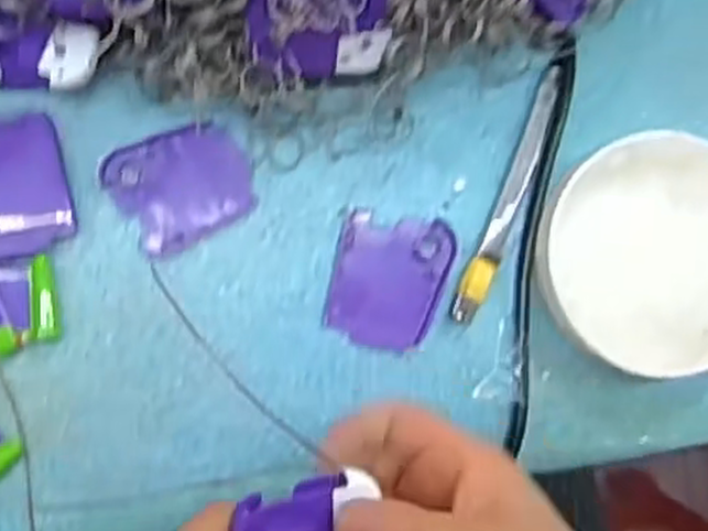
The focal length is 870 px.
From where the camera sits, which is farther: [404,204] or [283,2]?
[404,204]

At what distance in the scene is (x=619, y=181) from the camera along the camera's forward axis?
403 mm

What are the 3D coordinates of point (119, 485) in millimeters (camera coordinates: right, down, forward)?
(-104, 98, 381)

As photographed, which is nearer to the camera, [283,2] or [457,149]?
[283,2]

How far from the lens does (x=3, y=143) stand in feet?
1.194

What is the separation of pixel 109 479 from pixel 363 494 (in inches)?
5.42

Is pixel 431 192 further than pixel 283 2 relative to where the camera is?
Yes

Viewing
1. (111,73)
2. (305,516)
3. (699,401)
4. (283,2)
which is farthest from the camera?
(699,401)

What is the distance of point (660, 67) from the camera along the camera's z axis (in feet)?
1.428

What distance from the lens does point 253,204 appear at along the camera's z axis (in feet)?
1.309

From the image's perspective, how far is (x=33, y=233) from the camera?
366mm

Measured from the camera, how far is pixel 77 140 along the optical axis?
1.265ft

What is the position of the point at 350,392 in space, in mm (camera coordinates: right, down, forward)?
(-2, 58, 400)

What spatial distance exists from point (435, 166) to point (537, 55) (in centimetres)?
7.2

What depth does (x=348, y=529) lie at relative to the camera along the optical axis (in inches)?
11.63

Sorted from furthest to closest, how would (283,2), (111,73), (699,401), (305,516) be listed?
(699,401) > (111,73) > (283,2) > (305,516)

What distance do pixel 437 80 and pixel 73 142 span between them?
17.4 cm

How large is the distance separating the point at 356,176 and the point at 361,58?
56mm

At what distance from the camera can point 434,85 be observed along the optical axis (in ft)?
1.385

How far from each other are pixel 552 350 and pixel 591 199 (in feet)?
0.235

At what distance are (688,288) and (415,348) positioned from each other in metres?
0.124

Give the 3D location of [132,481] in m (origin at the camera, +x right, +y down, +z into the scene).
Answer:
(-0.098, 0.096, 0.381)

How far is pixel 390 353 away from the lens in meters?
0.406
